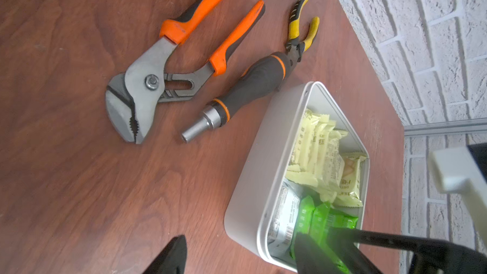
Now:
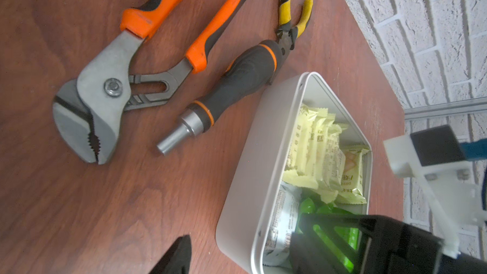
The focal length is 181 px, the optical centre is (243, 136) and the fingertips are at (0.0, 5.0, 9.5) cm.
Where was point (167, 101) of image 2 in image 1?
[191, 97]
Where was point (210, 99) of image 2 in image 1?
[228, 98]
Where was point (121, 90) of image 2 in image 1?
[158, 85]
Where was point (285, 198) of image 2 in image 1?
[287, 194]
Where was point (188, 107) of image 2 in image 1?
[208, 103]
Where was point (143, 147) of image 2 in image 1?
[169, 135]
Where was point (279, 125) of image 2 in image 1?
[285, 127]
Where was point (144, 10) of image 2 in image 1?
[180, 21]
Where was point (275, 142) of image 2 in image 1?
[281, 141]
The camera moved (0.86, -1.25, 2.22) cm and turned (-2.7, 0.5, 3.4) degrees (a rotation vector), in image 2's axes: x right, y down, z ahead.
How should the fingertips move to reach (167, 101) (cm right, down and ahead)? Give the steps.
In image 1: (191, 97)
Lens distortion: small
With the camera's turn undone = (191, 97) rotated by (2.7, -0.5, -3.4) degrees = (186, 91)
Disparity in x = 186 − 167 = 19 px
Pixels from centre = 186 − 243 = -57 px
Depth = (focal length × move right − pixels from centre × move ahead) ÷ disparity = (181 × 0.86 − (-57) × 2.22) ÷ 19 = (155.66 − (-126.54)) ÷ 19 = 282.2 ÷ 19 = 14.9 cm
Right of the camera ≈ -6.3 cm
Down from the camera ≈ -2.7 cm
From the fingertips = (right, down, depth) − fingertips = (-6.3, -2.7, 14.9) − (0.0, 5.0, 9.5) = (-6.3, -7.7, 5.4) cm
Between the fingers? no
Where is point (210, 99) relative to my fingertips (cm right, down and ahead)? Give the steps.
In image 1: (228, 98)
Lens distortion: small
With the camera's turn undone = (228, 98) rotated by (2.7, -0.5, -3.4) degrees = (224, 90)
Disparity in x = 224 − 210 = 14 px
Pixels from centre = 224 − 243 = -19 px
Depth = (focal length × move right − pixels from centre × move ahead) ÷ disparity = (181 × 0.86 − (-19) × 2.22) ÷ 14 = (155.66 − (-42.18)) ÷ 14 = 197.84 ÷ 14 = 14.1 cm
Right of the camera ≈ -2.5 cm
Down from the camera ≈ -2.7 cm
From the fingertips = (right, down, depth) − fingertips = (-2.5, -2.7, 14.1) − (0.0, 5.0, 9.5) = (-2.5, -7.7, 4.6) cm
Between the fingers? no
